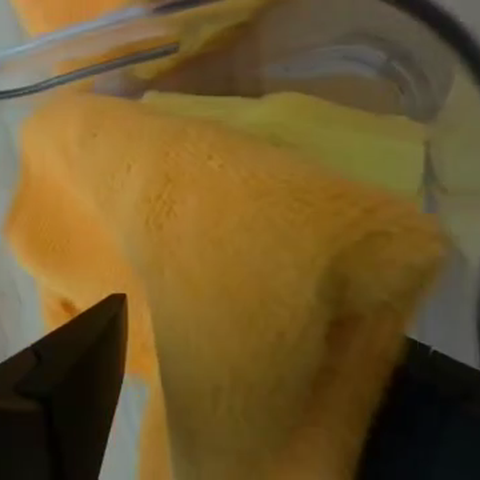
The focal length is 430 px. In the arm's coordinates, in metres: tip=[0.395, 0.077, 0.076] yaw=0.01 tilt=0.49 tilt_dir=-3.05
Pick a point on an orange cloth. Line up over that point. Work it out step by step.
Orange cloth: pixel (263, 267)
Going straight down, the gripper lands at: (226, 319)
Error right in the image ≈ 0.014 m
Error up in the image ≈ 0.025 m
Image right, in the arm's axes = (cos(yaw), sin(yaw)) = (cos(0.01), sin(0.01)) = (1.000, 0.010)
Image up, in the arm's axes = (-sin(yaw), cos(yaw)) = (-0.010, 1.000)
Move = error right × image right + error up × image up = 0.014 × (1.000, 0.010) + 0.025 × (-0.010, 1.000) = (0.014, 0.025) m
Goal = tip + move = (0.395, 0.077) + (0.014, 0.025) = (0.409, 0.102) m
Length of the move = √(0.014² + 0.025²) = 0.029 m
Lined up already (within 0.02 m)? 0.029 ≥ 0.02, so no
